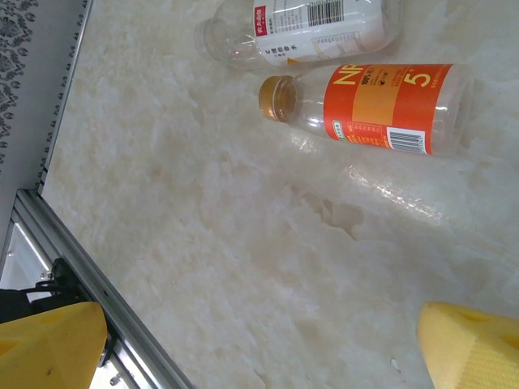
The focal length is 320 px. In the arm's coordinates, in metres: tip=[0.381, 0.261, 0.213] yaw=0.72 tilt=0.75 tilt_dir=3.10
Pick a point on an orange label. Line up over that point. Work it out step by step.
Orange label: pixel (381, 105)
Where the gripper would land: (397, 248)
Gap right in the image ≈ 0.005 m (measured parallel to the ground, though from here the point appears left of the landing spot)
Gap up in the image ≈ 0.100 m
Image right, in the arm's axes = (cos(yaw), sin(yaw)) = (cos(0.72), sin(0.72)) = (0.752, 0.659)
Image up, in the arm's axes = (-sin(yaw), cos(yaw)) = (-0.659, 0.752)
Move = gap right · image right + gap up · image up = 0.005 · (0.752, 0.659) + 0.100 · (-0.659, 0.752) = (-0.062, 0.078) m
New position = tip + move = (0.381, 0.261) + (-0.062, 0.078) = (0.319, 0.339) m
Length of the move = √((-0.062)² + 0.078²) = 0.100 m
Lined up before the move (within 0.02 m)? 0.100 ≥ 0.02, so no
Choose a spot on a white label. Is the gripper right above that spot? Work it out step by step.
White label: pixel (296, 30)
Where the gripper would land: (397, 248)
Gap right in the image ≈ -0.059 m
Gap up in the image ≈ 0.173 m
Image right, in the arm's axes = (cos(yaw), sin(yaw)) = (cos(0.72), sin(0.72)) = (0.752, 0.659)
Image up, in the arm's axes = (-sin(yaw), cos(yaw)) = (-0.659, 0.752)
Move = gap right · image right + gap up · image up = -0.059 · (0.752, 0.659) + 0.173 · (-0.659, 0.752) = (-0.158, 0.091) m
New position = tip + move = (0.381, 0.261) + (-0.158, 0.091) = (0.223, 0.352) m
Length of the move = √((-0.158)² + 0.091²) = 0.182 m
Lined up (within 0.02 m)? 0.182 ≥ 0.02, so no
